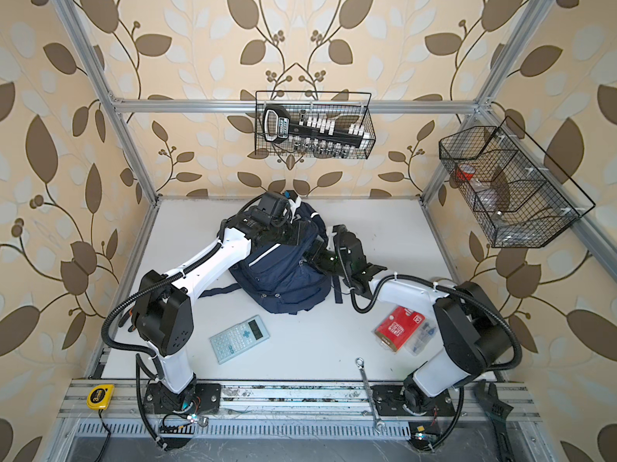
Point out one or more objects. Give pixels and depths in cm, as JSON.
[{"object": "red book", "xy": [400, 325], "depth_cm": 86.6}, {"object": "black adjustable wrench", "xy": [496, 409], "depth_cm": 72.3}, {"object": "silver combination wrench", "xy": [380, 425], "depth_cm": 71.1}]
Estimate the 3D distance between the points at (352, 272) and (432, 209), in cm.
75.9
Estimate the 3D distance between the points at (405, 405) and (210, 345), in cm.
54.4
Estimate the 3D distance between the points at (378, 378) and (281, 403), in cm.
27.5
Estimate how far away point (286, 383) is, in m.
0.780
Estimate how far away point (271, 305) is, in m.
0.860
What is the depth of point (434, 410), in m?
0.733
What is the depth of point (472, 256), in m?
0.990
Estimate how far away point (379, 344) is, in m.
0.844
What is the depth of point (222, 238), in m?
0.563
